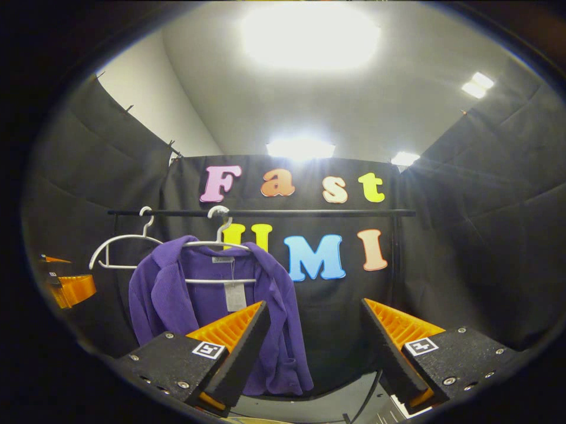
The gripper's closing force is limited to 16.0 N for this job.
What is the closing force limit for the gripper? 16.0 N
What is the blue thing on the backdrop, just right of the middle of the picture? It is a blue letter M.
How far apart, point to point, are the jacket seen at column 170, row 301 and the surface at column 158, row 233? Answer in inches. About 41.2 inches.
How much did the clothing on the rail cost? Can't tell from the photo.
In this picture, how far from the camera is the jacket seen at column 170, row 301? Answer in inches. About 10.0 inches.
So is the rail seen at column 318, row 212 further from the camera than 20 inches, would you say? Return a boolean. False
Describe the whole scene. A purple garment hangs from a dark rail in front of a black backdrop, with a white hanger beside it. Colourful letters are fixed to the backdrop, and bright lights shine from the ceiling. Two black and orange gripper fingers reach in from the bottom of the view.
